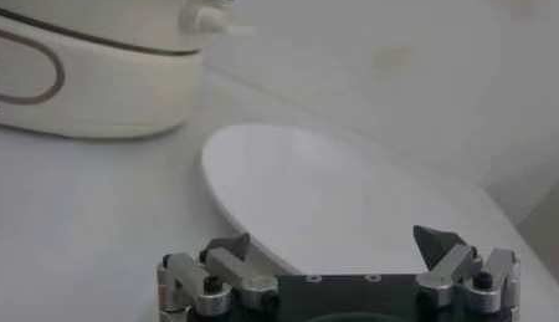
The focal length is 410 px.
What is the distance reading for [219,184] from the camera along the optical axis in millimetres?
335

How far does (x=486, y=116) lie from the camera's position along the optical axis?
0.694 m

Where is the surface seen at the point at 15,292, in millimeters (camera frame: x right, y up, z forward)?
(-129, -64, 214)

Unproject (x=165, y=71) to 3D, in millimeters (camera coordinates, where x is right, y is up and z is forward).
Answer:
(-100, 80, 371)

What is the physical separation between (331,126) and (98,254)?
50.5 cm

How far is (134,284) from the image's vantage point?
244 millimetres

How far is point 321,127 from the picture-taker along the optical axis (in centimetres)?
67.4

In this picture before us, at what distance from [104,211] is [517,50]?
67.5cm

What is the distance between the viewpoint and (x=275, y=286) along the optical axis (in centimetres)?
15.3

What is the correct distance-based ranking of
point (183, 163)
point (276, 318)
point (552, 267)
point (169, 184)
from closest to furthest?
point (276, 318)
point (169, 184)
point (183, 163)
point (552, 267)

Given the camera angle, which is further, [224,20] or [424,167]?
[424,167]

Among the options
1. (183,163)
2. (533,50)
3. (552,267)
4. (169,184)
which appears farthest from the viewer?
(552,267)

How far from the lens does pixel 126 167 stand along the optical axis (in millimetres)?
353

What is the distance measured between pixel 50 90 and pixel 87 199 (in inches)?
3.64

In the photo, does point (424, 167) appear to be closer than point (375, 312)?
No

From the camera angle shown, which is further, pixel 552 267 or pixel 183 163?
pixel 552 267

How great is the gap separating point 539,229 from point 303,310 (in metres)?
0.768

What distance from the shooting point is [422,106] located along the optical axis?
0.707 m

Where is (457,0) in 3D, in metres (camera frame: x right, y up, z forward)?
(0.298, 0.268, 0.648)

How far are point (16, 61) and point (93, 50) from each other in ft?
0.167

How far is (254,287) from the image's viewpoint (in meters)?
0.150

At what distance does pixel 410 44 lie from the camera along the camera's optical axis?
2.234 feet

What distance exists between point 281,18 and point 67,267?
0.571 m
